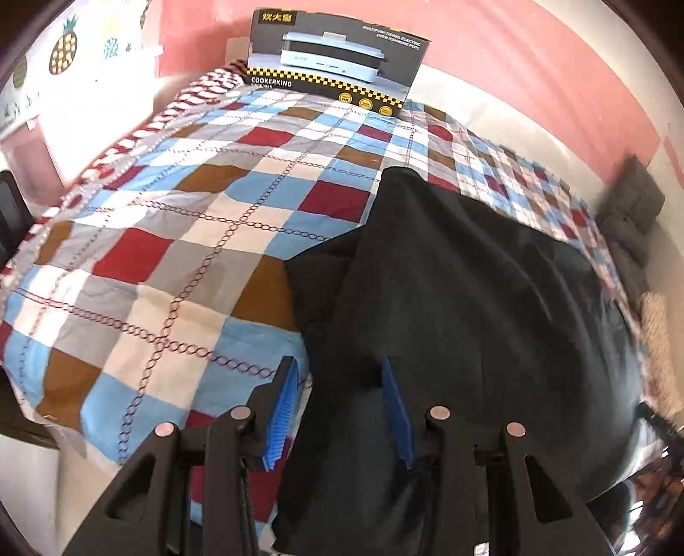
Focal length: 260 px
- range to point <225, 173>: 29.0 cm
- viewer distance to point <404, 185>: 22.0 cm
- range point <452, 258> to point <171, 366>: 22.0 cm
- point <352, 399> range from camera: 12.2 cm
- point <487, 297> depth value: 17.0 cm
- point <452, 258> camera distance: 18.3 cm
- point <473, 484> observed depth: 4.4 cm
